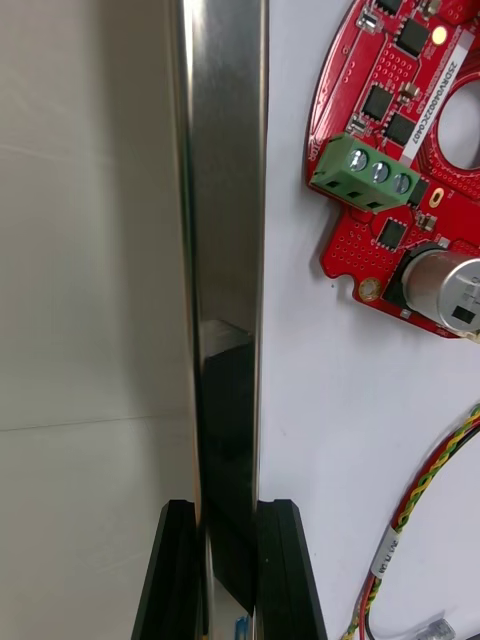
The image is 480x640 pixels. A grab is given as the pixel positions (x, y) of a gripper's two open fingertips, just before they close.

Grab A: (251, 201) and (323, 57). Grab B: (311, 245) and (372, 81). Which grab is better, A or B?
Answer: B

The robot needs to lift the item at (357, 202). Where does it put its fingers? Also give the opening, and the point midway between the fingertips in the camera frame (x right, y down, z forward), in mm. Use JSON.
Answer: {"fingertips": [[321, 239], [392, 111]], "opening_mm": 35, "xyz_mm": [32, -37, 102]}

